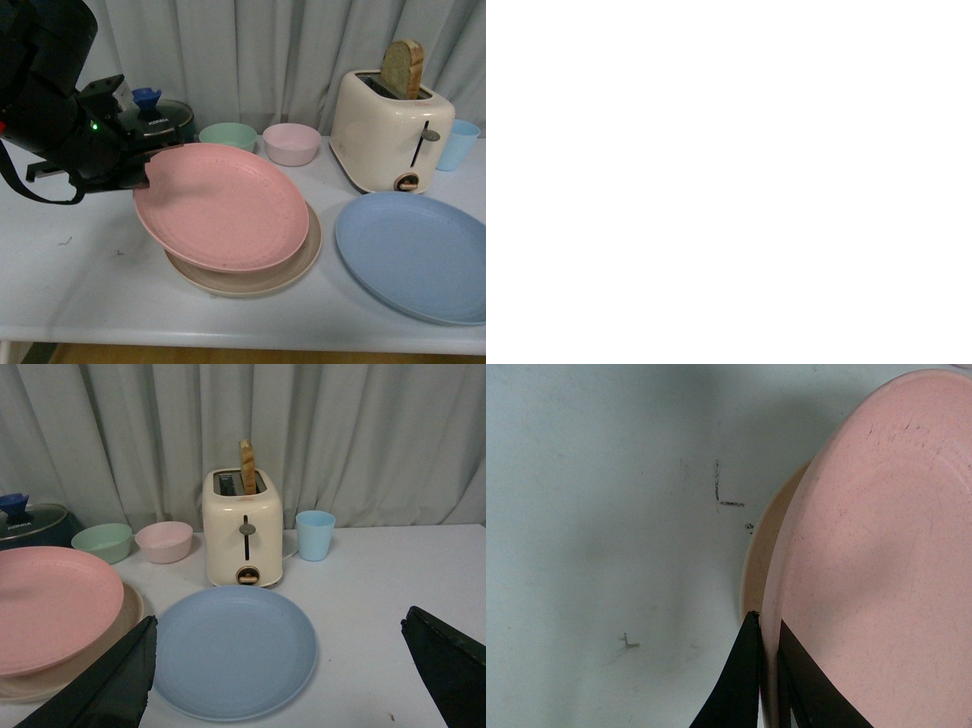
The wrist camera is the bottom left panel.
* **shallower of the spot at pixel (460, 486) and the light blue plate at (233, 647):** The light blue plate at (233, 647)
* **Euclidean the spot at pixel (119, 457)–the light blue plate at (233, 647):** 442 millimeters
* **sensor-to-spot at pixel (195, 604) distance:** 485 millimeters
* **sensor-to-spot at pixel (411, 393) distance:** 559 millimeters
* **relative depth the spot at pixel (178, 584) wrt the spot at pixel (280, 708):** 210 millimeters
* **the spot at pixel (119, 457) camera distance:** 607 millimeters
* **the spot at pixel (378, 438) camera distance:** 612 millimeters
